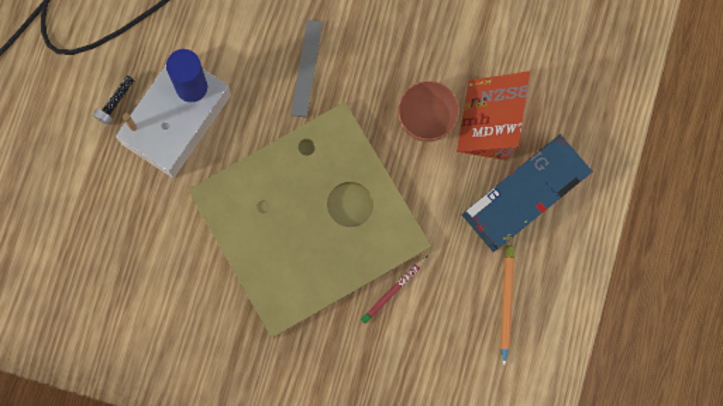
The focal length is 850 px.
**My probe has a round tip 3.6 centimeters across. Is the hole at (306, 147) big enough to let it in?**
No.

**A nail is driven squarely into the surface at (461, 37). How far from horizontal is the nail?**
90 deg.

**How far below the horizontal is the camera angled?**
77 deg.

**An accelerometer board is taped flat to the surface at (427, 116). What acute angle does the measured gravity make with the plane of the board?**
90 deg.

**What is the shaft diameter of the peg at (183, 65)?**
3.6 centimeters.

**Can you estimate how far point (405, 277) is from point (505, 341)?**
13.2 centimeters.

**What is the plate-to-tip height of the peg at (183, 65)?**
6.5 centimeters.

